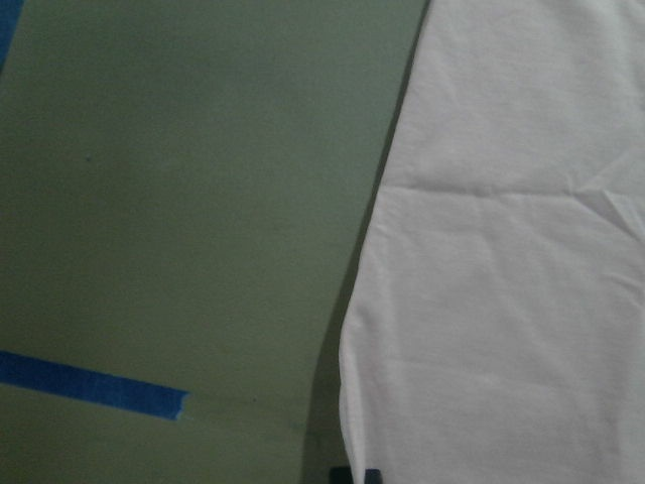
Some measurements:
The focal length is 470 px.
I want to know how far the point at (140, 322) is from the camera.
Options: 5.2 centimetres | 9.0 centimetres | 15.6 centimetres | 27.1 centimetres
15.6 centimetres
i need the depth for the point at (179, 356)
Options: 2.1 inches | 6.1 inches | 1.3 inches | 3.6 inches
6.1 inches
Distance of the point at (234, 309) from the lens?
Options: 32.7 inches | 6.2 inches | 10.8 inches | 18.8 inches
6.2 inches
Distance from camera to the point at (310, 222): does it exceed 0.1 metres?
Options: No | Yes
Yes
